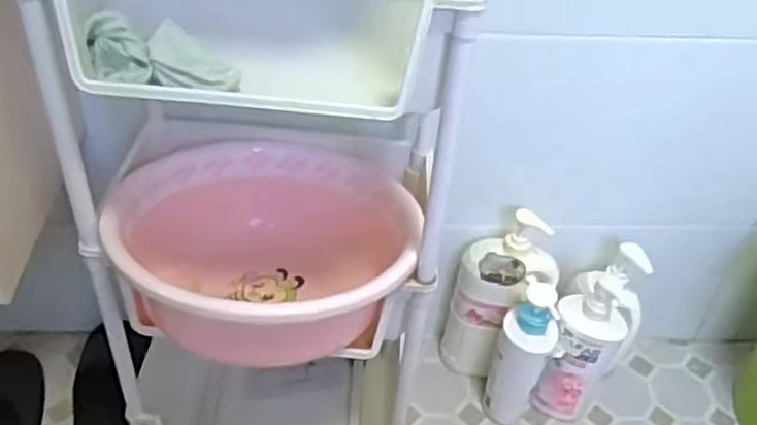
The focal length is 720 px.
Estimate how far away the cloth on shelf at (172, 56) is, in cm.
55.8
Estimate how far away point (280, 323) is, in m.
0.665
